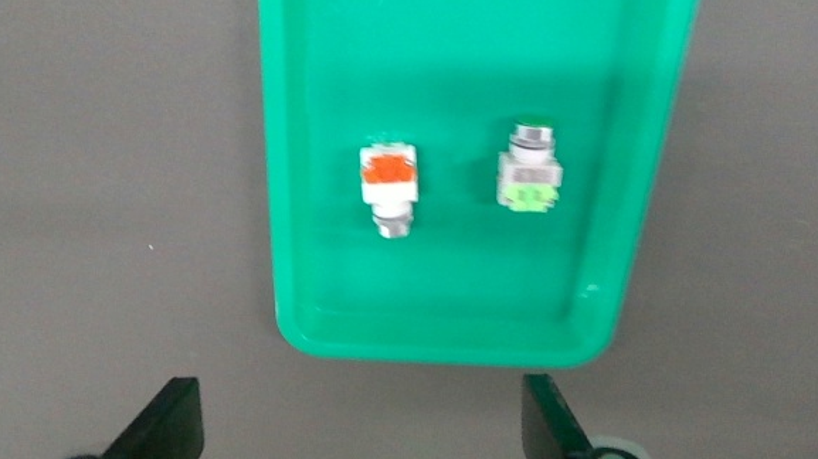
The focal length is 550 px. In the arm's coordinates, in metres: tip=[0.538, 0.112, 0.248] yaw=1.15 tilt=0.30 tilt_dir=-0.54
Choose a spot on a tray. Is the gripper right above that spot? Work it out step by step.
Tray: at (479, 0)
Where the gripper would land: (394, 168)
Gap right in the image ≈ 0.056 m
Gap up in the image ≈ 0.106 m
Image right, in the arm's axes = (cos(yaw), sin(yaw)) = (cos(1.15), sin(1.15)) = (0.408, 0.913)
Image up, in the arm's axes = (-sin(yaw), cos(yaw)) = (-0.913, 0.408)
Move = gap right * image right + gap up * image up = 0.056 * (0.408, 0.913) + 0.106 * (-0.913, 0.408) = (-0.074, 0.094) m
Target = tip + move = (0.538, 0.112) + (-0.074, 0.094) = (0.464, 0.206) m
Length of the move = sqrt((-0.074)^2 + 0.094^2) = 0.120 m
Lined up (within 0.02 m)? 0.120 >= 0.02, so no
